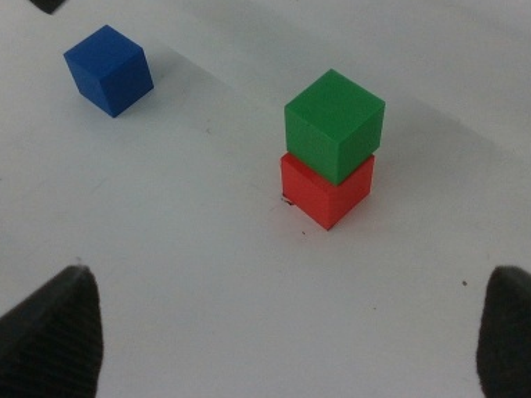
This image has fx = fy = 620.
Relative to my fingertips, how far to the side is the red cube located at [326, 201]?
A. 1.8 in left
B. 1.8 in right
B.
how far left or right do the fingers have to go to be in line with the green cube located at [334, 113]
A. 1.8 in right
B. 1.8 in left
A.
